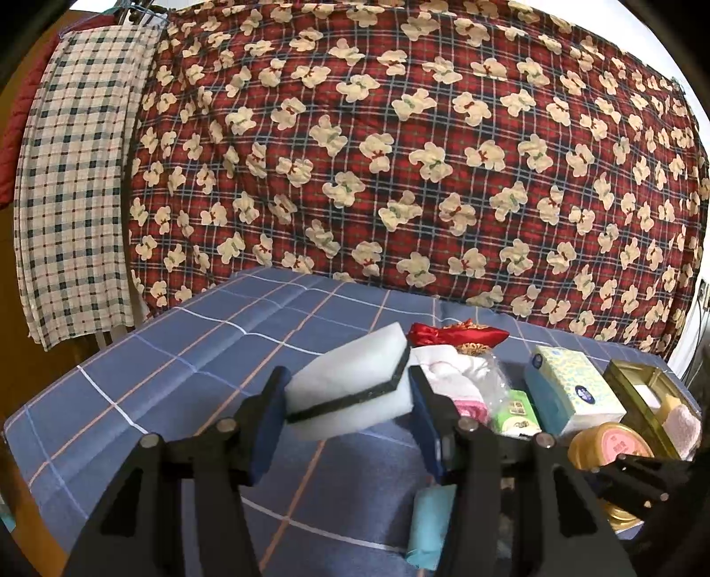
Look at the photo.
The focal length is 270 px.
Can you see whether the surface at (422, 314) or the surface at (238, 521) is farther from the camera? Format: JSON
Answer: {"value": "surface at (422, 314)"}
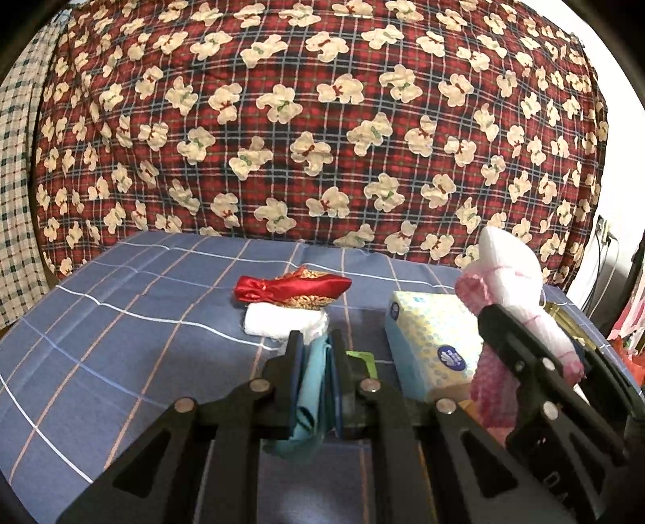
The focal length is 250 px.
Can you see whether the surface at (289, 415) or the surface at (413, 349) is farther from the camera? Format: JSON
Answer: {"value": "surface at (413, 349)"}
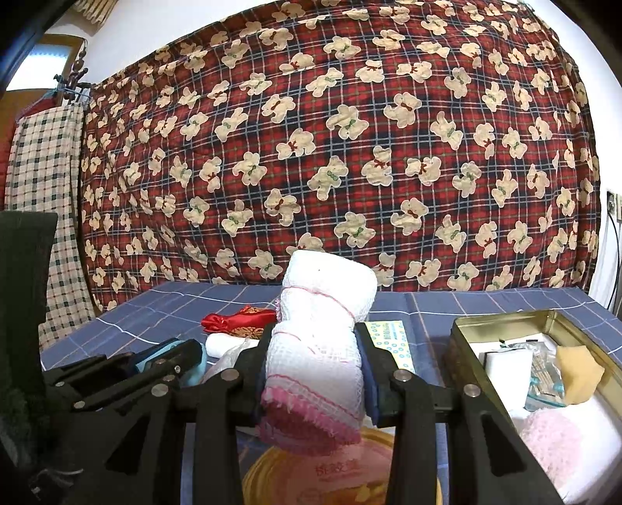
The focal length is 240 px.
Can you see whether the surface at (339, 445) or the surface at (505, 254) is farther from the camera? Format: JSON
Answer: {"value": "surface at (505, 254)"}
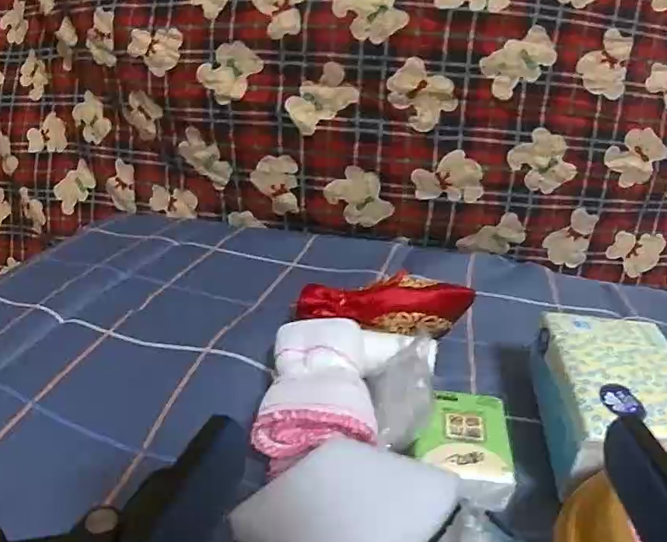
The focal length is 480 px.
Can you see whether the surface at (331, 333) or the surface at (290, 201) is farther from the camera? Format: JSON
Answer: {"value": "surface at (290, 201)"}
